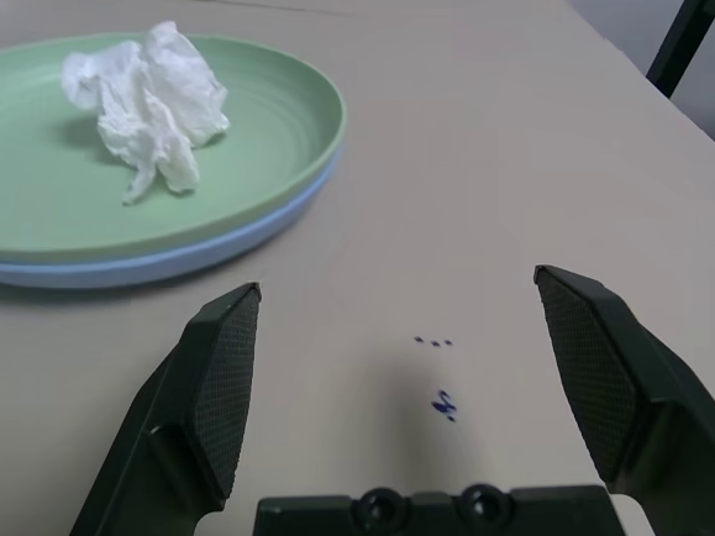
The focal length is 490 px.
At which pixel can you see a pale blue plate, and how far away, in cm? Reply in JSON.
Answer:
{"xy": [158, 266], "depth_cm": 16.4}

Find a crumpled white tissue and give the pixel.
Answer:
(147, 101)

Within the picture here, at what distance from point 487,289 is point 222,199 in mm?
124

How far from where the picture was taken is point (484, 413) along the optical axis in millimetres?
156

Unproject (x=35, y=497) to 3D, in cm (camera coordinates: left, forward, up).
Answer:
(8.7, 13.1, -6.2)

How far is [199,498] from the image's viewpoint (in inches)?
3.52

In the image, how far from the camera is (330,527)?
0.06 metres

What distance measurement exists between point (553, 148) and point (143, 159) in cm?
22.7

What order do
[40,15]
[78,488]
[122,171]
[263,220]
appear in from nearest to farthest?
[78,488] → [263,220] → [122,171] → [40,15]

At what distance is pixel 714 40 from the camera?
3.511ft

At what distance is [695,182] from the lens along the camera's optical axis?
28.3cm

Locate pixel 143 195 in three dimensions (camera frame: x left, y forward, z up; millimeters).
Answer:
(97, 222, 33)

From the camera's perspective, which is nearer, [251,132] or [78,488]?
[78,488]

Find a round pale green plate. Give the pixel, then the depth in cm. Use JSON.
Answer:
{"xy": [271, 132], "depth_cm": 25.1}

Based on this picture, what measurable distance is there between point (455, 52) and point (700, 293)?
264 mm

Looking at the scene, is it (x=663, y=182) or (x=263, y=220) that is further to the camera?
(x=663, y=182)

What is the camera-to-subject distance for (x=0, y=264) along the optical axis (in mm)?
158

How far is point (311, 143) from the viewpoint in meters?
0.24

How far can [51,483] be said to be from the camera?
0.13 meters

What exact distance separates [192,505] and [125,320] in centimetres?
10.5
